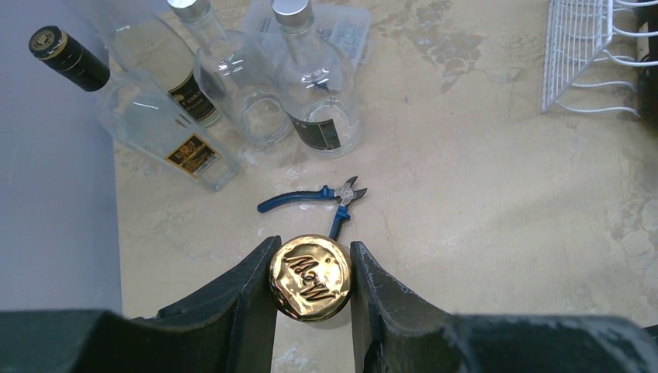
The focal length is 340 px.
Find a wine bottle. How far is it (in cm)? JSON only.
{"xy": [144, 120], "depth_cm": 32.8}
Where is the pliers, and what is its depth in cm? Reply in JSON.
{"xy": [346, 196], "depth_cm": 45.7}
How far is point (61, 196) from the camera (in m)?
0.46
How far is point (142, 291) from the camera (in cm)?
47.5
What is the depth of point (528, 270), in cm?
41.5
